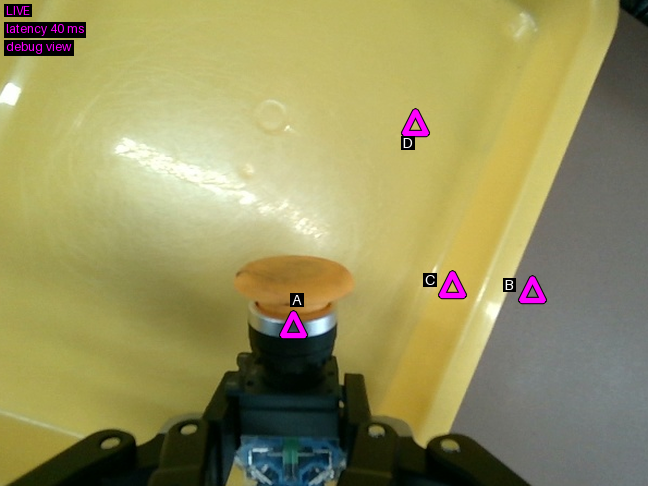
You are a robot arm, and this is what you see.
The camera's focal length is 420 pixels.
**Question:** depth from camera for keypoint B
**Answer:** 0.233 m

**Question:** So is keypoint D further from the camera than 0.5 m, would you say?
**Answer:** no

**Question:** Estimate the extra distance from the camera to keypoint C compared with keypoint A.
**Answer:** 0.078 m

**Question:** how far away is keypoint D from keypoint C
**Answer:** 0.084 m

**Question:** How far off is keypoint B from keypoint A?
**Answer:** 0.160 m

